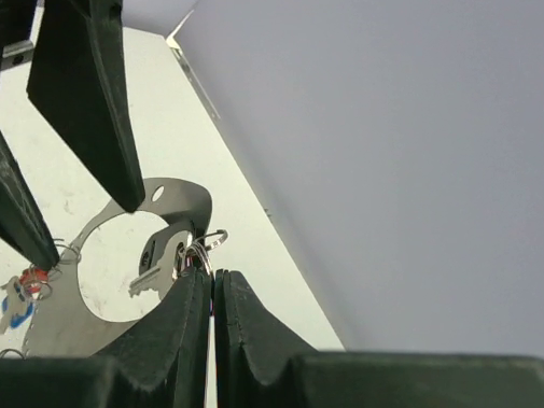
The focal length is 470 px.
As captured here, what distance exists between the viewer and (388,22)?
73.7 cm

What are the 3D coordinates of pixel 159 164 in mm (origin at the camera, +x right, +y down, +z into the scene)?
(-173, -61, 707)

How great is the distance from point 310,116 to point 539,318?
1.491 ft

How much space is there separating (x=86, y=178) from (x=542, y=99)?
23.41 inches

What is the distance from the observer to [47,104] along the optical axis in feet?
0.66

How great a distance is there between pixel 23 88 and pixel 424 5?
0.57 metres

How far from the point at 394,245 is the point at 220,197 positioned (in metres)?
0.29

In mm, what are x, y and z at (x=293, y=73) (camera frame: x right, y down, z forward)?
(35, -228, 837)

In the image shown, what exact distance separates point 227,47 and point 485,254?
57.8cm

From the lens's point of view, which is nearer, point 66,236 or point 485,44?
point 66,236

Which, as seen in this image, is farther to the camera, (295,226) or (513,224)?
(295,226)

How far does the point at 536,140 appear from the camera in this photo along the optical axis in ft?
2.13

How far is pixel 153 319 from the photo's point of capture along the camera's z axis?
0.309ft

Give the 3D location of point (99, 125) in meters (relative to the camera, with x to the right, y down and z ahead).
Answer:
(-0.071, -0.032, 0.187)

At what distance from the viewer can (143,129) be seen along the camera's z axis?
725mm

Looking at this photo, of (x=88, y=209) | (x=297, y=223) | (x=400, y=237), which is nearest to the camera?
(x=88, y=209)

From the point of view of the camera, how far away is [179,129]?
2.621ft

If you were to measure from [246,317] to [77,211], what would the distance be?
50.1 cm

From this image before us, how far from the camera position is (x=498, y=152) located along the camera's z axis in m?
0.67

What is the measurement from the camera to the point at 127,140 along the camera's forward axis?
0.19 meters

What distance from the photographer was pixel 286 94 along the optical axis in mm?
848

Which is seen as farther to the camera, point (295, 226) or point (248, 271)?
point (295, 226)

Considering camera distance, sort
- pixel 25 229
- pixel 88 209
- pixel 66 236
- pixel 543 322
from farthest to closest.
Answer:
pixel 543 322 → pixel 88 209 → pixel 66 236 → pixel 25 229
